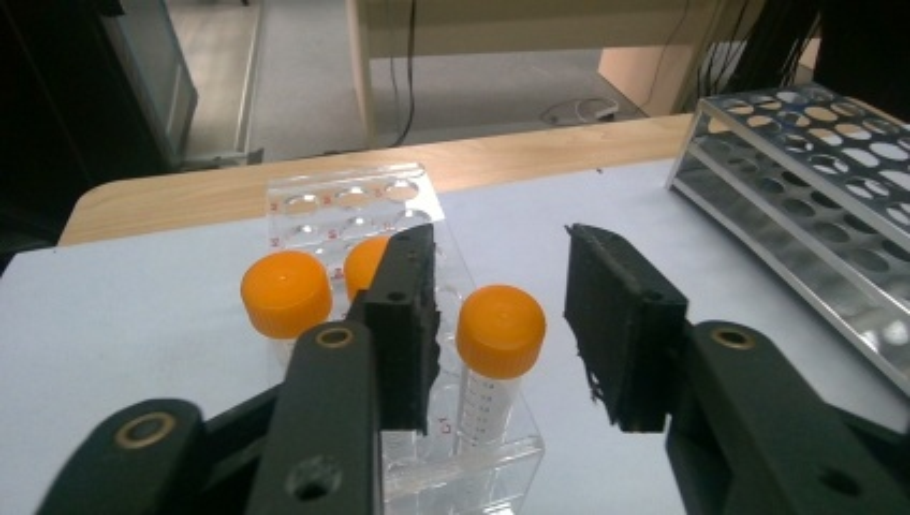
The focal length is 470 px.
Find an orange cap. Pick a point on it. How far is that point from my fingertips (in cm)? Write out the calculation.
Where the fingertips would meet: at (495, 265), depth ≈ 11.2 cm
Orange cap: at (501, 331), depth ≈ 10.6 cm
Ahead = object depth − fingertip depth = 10.6 − 11.2 = -0.6 cm
Right of the fingertips ≈ 0.1 cm
Down from the fingertips ≈ 1.5 cm
Total distance = √(ahead² + right² + down²) = √((-0.6)² + 0.1² + 1.5²) = 1.6 cm
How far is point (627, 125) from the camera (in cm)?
47.2
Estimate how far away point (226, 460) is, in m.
0.064
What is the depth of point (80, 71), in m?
1.016
